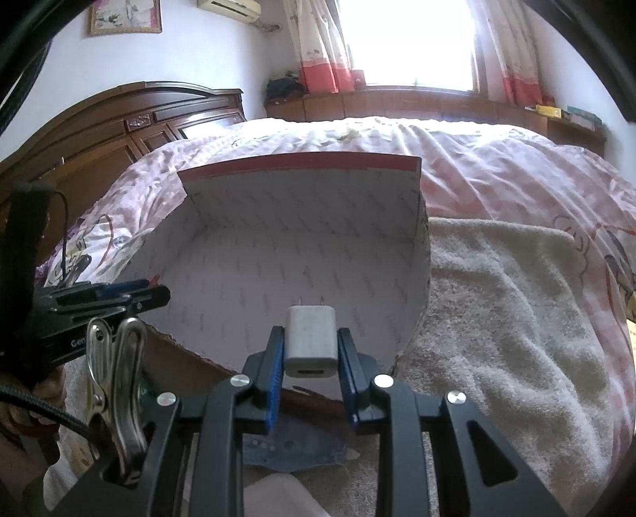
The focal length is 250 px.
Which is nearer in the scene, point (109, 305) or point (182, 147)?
point (109, 305)

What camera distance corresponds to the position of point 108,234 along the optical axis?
1.409 ft

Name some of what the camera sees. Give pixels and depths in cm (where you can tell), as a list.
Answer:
- metal clip (115,382)
- white charger (311,343): 10.4 cm
- towel (497,318): 14.3 cm
- box (302,167): 18.7 cm

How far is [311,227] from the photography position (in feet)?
0.776

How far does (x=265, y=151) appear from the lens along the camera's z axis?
51.3 centimetres

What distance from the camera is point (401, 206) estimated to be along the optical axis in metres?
0.182

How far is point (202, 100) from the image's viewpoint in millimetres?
1254

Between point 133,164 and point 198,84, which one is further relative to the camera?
point 198,84

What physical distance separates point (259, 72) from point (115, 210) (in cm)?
230.5

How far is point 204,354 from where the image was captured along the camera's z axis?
0.587ft

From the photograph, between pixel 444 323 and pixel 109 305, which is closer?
pixel 109 305

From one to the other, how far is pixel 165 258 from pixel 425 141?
467 millimetres

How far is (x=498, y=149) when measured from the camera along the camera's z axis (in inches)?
11.91

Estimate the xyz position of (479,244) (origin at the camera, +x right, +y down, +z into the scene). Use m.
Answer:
(0.169, -0.027, 0.195)

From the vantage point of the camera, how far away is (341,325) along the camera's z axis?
0.174 meters

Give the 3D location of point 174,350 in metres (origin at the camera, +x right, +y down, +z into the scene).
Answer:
(-0.120, 0.070, 0.187)

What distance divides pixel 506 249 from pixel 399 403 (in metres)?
0.218
